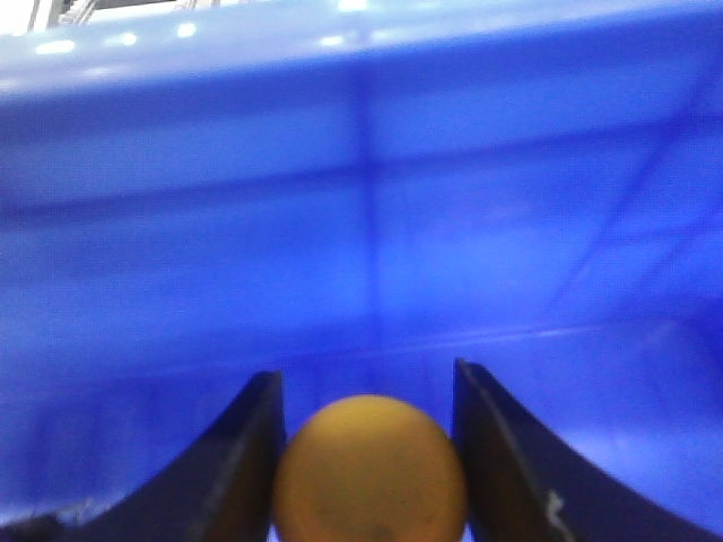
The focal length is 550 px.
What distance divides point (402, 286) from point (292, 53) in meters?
0.095

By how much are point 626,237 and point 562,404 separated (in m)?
0.082

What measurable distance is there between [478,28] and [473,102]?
1.6cm

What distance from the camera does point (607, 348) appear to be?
0.752 ft

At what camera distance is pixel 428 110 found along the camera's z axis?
110 millimetres

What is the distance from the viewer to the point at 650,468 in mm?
209

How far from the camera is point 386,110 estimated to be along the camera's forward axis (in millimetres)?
109

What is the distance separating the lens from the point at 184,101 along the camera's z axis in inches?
3.98

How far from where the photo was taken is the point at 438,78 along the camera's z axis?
104mm

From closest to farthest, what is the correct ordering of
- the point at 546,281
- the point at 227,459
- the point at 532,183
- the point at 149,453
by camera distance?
1. the point at 227,459
2. the point at 532,183
3. the point at 546,281
4. the point at 149,453

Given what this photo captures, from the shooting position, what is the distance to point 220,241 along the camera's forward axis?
142mm

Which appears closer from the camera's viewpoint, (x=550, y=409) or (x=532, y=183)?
(x=532, y=183)

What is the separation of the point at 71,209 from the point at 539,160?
106 millimetres

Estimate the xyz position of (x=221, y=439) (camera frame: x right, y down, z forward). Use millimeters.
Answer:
(-21, 28, 85)

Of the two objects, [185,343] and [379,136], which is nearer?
[379,136]

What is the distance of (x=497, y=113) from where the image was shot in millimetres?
114

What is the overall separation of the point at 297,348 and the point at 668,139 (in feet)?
0.462

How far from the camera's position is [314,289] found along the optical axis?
17.2 centimetres

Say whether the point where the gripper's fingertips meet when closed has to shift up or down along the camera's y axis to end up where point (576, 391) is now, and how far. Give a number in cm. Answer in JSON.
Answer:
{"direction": "down", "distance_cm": 2.1}

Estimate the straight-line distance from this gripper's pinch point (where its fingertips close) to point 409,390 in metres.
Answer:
0.111

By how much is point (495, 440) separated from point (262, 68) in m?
0.073

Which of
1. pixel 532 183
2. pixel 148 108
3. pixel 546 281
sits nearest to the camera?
pixel 148 108

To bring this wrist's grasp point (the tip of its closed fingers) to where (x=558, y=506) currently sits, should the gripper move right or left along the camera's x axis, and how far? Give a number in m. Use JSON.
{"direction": "right", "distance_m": 0.021}

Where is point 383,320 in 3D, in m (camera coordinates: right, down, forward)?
(0.009, 0.022, 0.200)

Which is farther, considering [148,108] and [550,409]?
[550,409]

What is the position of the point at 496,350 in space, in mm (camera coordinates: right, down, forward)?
(57, 38, 230)

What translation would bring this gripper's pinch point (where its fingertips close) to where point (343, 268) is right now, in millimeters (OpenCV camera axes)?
(-7, -29, 46)
